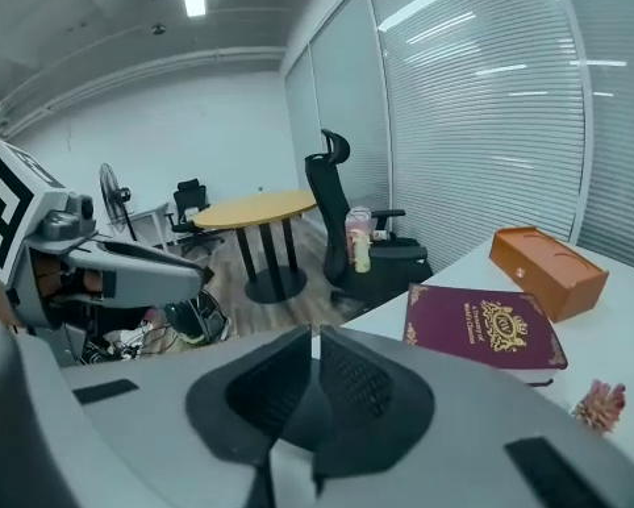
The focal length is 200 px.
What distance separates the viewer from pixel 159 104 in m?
1.966

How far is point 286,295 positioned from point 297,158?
225.7 centimetres

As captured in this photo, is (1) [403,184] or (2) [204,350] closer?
(2) [204,350]

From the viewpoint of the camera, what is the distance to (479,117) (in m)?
0.619

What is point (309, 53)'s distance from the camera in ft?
5.108

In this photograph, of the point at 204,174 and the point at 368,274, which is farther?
the point at 204,174

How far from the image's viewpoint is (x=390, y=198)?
1.373 metres

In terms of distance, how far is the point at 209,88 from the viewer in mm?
2159

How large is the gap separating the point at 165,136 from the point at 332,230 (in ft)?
10.144

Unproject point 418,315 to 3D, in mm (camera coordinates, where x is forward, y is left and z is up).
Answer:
(264, -145, -90)

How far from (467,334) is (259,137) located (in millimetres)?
3346

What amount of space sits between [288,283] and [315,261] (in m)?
0.442

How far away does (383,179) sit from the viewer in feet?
4.533

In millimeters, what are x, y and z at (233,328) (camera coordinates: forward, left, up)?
(1349, 595, -542)

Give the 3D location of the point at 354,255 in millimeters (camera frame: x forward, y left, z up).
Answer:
(1009, -192, -12)

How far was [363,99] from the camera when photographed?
4.026ft

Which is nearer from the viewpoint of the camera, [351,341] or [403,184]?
[351,341]

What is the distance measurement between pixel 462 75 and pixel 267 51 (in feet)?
9.099

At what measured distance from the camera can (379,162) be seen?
1.352 metres

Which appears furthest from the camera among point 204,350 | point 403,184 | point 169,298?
point 403,184

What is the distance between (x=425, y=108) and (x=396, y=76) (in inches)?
12.47

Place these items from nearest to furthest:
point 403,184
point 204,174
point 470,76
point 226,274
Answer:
point 470,76
point 403,184
point 226,274
point 204,174

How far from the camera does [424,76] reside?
74.7 centimetres
